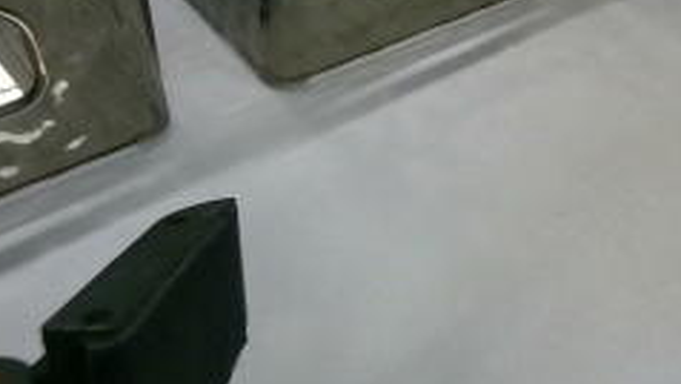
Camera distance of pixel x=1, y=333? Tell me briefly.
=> Pixel x=1, y=333 sits about 17.0 cm away.
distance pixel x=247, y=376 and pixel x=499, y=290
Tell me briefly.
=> ~7.6 cm
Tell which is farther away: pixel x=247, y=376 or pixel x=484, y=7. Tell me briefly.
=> I think pixel x=484, y=7.
